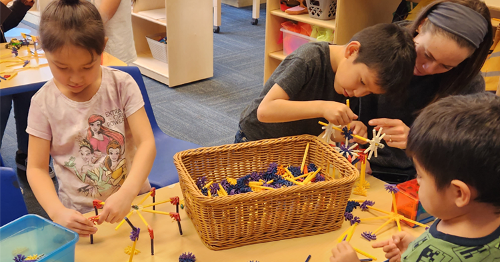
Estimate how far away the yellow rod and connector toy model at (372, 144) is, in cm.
114.8
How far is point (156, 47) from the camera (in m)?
3.760
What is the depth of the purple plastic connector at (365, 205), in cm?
109.3
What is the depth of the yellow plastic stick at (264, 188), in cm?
100.9
